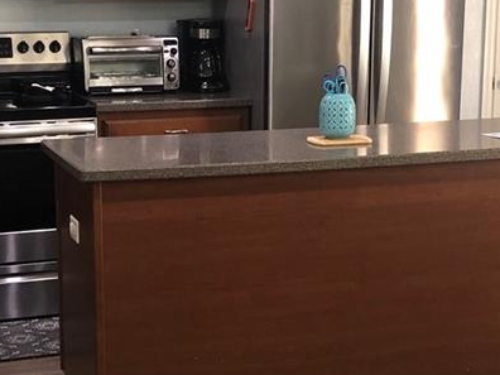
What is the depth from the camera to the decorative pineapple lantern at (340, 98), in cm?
405.2
